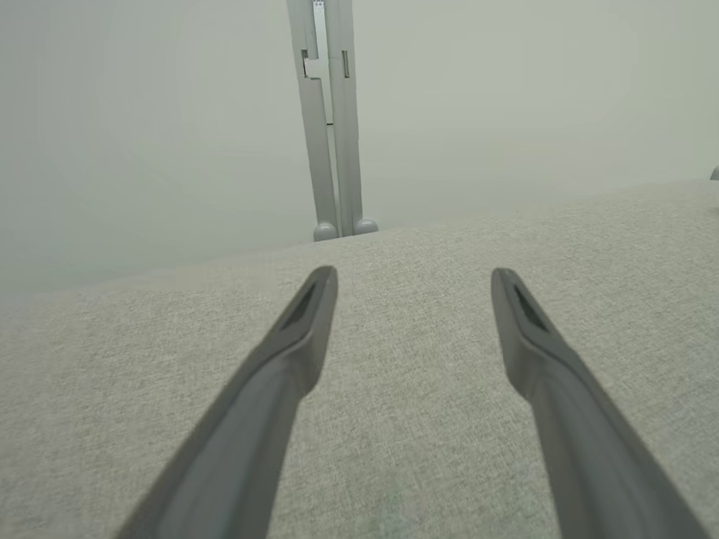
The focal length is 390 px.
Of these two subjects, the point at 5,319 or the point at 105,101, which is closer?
the point at 5,319

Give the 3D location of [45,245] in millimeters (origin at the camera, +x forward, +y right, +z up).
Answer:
(567, -434, 34)

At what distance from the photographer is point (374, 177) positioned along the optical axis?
0.63 meters

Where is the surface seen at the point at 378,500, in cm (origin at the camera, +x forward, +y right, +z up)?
(15.0, 0.8, -9.0)

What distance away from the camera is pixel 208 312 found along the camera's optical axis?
26.4 cm

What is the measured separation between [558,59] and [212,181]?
58.9 cm

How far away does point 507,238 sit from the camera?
32.4cm

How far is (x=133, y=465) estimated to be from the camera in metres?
0.17

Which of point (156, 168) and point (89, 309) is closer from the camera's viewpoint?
point (89, 309)

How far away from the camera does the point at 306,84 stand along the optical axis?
1.780ft

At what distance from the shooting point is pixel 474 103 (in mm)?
600

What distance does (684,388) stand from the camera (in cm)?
17.6

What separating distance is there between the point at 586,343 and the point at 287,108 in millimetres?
499

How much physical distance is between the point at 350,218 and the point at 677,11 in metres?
0.70

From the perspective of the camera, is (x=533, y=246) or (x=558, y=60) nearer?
(x=533, y=246)

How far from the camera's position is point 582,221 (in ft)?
1.15

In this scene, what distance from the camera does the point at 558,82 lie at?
61.5 cm

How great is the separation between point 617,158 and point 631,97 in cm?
11.9

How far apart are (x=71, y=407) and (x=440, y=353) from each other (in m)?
0.19

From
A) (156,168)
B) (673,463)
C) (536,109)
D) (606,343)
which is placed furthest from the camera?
(536,109)

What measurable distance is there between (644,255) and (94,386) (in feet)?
1.25

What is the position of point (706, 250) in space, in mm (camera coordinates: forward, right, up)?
(284, 289, 16)

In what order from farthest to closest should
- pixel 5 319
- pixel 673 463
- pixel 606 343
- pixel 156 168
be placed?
pixel 156 168, pixel 5 319, pixel 606 343, pixel 673 463
